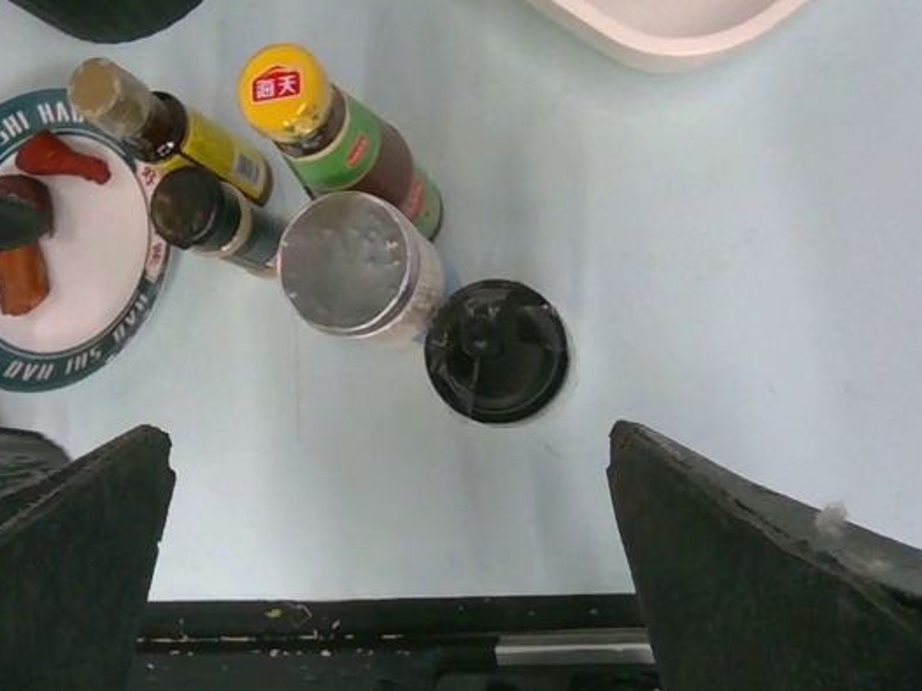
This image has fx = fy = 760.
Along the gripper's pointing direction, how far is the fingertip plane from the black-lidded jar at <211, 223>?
199 mm or so.

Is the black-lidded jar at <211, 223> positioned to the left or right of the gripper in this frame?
I'd say left.

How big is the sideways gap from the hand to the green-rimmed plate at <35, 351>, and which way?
I'd say 235 mm to the left.

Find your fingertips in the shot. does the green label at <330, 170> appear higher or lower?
In the shot, the green label at <330, 170> appears higher than the fingertips.

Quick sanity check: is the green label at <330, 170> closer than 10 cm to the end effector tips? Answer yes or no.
No

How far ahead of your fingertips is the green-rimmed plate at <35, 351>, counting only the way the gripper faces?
Around 234 mm forward.

